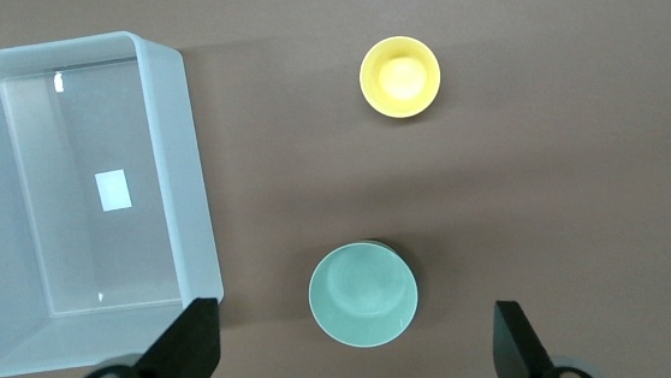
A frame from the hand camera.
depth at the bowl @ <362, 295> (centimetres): 55.3
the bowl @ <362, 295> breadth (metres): 0.118
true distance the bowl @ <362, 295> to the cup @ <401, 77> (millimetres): 262
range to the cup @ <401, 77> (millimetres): 501
